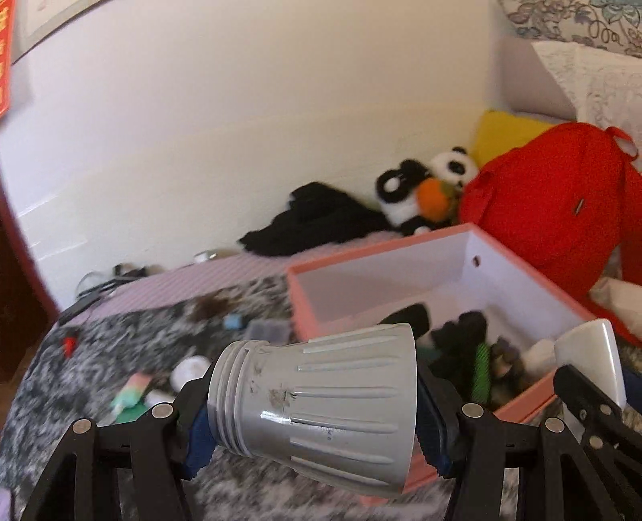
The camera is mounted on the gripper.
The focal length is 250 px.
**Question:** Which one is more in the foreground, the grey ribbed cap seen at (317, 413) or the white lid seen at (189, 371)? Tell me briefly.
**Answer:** That would be the grey ribbed cap.

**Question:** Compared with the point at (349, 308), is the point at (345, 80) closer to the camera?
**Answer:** no

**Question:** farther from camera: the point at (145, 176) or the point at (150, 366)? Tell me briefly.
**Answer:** That's the point at (145, 176).

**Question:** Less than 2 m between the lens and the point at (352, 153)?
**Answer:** yes

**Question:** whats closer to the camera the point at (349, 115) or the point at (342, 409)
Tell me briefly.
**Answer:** The point at (342, 409) is closer.

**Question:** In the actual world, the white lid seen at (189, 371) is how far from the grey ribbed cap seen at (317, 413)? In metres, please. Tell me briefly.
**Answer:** roughly 0.379 m

